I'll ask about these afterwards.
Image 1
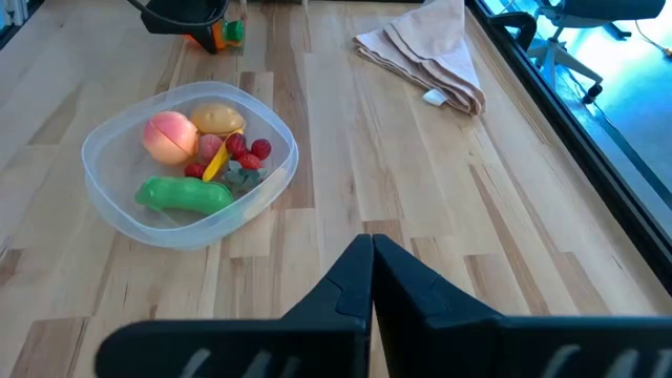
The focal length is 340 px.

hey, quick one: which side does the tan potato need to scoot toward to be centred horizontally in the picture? right
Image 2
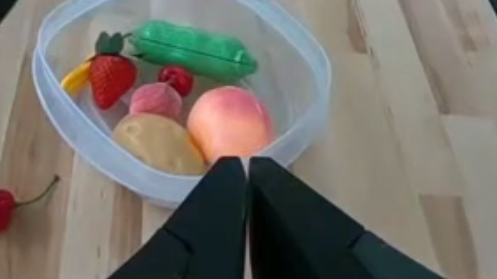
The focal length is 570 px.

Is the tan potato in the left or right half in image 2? left
